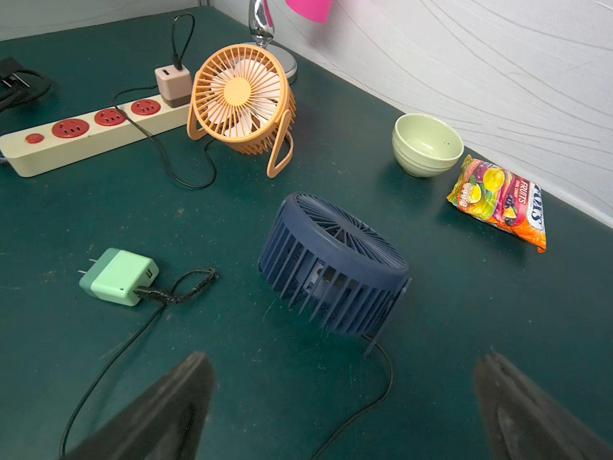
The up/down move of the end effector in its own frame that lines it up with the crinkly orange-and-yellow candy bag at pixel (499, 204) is 0.090 m down.
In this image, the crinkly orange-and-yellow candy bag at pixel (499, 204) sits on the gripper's right.
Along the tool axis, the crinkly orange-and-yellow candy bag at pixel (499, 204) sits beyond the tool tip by 0.327 m.
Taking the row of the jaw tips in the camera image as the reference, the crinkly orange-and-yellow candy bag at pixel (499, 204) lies above it.
